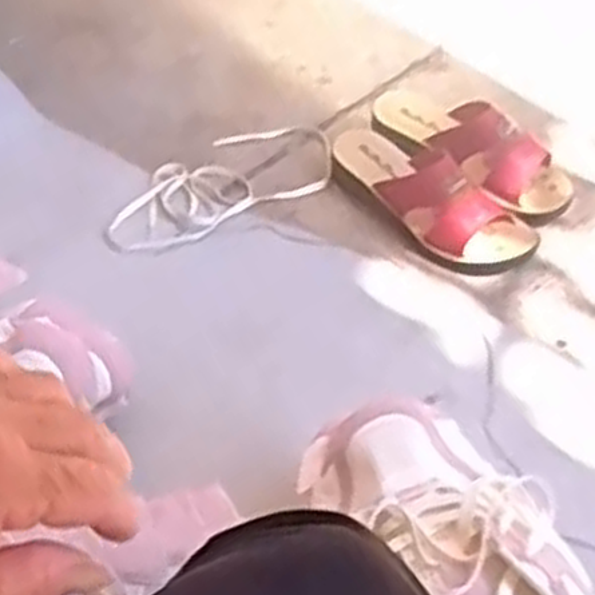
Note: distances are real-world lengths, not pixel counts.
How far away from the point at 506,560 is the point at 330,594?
23.7cm

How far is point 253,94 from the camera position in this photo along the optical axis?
1.175m

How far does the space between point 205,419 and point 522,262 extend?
13.32 inches

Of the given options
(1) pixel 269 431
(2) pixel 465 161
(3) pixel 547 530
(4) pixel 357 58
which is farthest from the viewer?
(4) pixel 357 58

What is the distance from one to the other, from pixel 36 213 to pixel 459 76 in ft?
1.670

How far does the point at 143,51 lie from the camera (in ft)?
4.022

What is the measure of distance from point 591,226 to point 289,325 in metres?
0.332

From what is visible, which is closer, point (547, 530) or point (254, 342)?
point (547, 530)

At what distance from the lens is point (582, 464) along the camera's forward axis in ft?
2.925

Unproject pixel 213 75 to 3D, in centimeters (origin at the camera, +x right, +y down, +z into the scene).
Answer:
(-9.7, -25.7, 119.7)

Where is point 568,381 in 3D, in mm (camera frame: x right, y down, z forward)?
(237, 73, 941)

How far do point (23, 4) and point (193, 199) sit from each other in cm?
40.9

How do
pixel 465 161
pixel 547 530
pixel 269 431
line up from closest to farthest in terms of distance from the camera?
pixel 547 530
pixel 269 431
pixel 465 161

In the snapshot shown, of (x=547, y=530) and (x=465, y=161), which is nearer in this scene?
(x=547, y=530)

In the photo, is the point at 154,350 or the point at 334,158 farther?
the point at 334,158

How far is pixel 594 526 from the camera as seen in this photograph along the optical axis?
2.813 feet

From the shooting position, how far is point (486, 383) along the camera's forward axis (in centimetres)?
93.5

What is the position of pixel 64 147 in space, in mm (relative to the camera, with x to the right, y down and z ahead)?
(-245, -158, 1081)

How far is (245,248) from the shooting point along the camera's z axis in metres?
1.029

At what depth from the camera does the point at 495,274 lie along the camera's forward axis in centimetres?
101.0

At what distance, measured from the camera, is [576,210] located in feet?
3.541

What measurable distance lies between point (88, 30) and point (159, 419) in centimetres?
55.6

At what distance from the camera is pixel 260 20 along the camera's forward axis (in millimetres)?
1272
